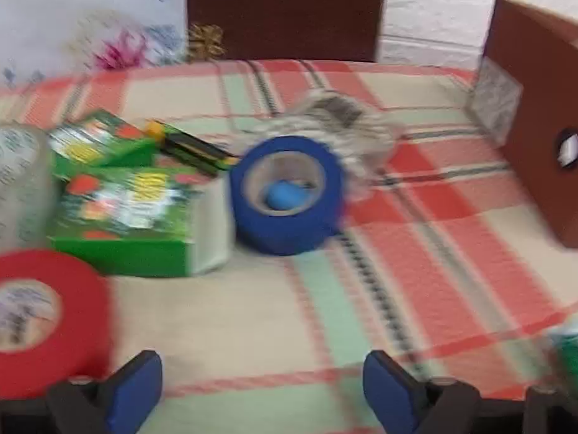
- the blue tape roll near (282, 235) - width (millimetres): 50
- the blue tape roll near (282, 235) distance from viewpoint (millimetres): 199
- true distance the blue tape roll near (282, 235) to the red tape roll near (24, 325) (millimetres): 111
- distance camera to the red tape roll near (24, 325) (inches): 5.7
